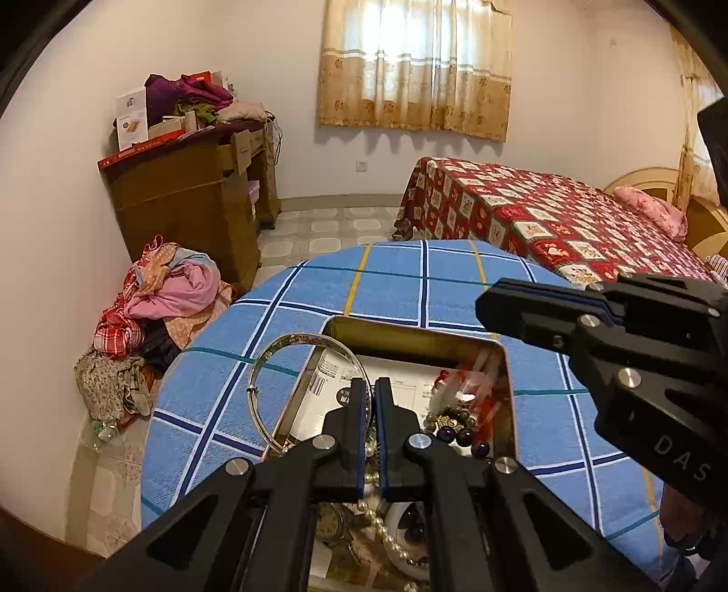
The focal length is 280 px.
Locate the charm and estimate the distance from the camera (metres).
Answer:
(464,387), 0.210 metres

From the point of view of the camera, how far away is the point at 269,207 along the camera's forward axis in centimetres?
172.6

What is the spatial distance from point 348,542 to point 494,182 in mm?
1035

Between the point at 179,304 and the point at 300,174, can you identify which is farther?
the point at 300,174

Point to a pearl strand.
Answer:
(387, 538)

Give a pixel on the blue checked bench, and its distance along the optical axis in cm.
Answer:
(410, 283), 32.4 cm

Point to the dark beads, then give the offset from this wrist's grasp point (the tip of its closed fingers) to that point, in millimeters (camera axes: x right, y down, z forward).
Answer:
[455,428], offset (62, 45, 46)

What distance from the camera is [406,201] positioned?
1373 millimetres

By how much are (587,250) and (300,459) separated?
0.665 metres

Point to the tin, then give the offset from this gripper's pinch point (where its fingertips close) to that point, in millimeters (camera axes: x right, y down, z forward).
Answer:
(410, 329), offset (34, -23, 88)

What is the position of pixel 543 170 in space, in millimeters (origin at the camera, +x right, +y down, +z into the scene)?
(1614, -1317, 1939)

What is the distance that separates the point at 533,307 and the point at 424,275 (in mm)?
255

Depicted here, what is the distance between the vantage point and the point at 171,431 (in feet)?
0.550

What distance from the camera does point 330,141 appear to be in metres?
1.761

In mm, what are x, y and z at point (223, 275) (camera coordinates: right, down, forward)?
(-630, -170, 1107)

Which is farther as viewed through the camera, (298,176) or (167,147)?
(298,176)

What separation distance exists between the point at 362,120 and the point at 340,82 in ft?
1.114

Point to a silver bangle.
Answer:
(273, 364)

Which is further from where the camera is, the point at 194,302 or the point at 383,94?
the point at 383,94

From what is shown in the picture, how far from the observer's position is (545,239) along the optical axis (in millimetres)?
504

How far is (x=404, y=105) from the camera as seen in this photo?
1.556 meters

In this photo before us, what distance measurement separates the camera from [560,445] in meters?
0.175

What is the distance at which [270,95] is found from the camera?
143.2cm
